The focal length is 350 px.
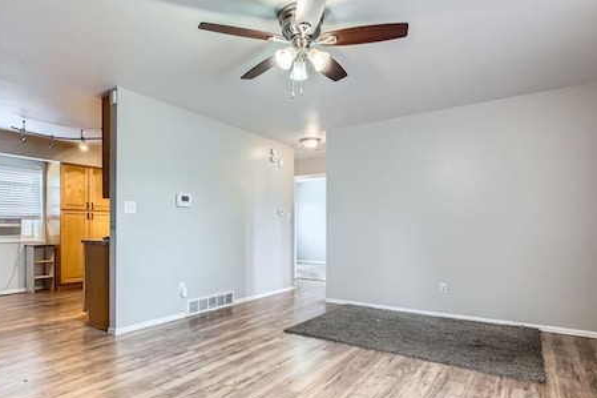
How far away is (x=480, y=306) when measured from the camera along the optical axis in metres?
4.17

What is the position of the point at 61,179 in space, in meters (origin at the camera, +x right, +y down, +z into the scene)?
(-4.25, -0.34, 6.20)

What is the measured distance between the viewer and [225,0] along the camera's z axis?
2379 millimetres

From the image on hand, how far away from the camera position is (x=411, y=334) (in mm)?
3595

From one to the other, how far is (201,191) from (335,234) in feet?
6.67

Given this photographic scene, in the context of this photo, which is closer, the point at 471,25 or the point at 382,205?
the point at 471,25

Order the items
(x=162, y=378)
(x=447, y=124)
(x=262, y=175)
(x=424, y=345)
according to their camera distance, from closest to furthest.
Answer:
(x=162, y=378), (x=424, y=345), (x=447, y=124), (x=262, y=175)

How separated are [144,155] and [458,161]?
3.73 meters

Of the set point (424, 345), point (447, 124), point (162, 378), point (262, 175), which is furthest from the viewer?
point (262, 175)

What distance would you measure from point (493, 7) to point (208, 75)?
2362mm

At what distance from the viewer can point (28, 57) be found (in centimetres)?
307

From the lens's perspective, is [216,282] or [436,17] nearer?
[436,17]

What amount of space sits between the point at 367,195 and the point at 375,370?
9.07ft

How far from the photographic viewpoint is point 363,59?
3186mm

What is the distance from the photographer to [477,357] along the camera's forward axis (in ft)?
9.76

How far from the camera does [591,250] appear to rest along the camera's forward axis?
369 centimetres

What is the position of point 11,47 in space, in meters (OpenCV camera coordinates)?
(-2.33, -1.22, 2.88)

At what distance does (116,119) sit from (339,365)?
10.8ft

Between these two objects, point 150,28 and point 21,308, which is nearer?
point 150,28

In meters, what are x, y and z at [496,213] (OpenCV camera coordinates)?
(2.28, 0.19, 4.18)

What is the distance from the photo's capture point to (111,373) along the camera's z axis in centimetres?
254

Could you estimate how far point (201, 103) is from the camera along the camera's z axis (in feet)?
14.0

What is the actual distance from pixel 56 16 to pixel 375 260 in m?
4.23
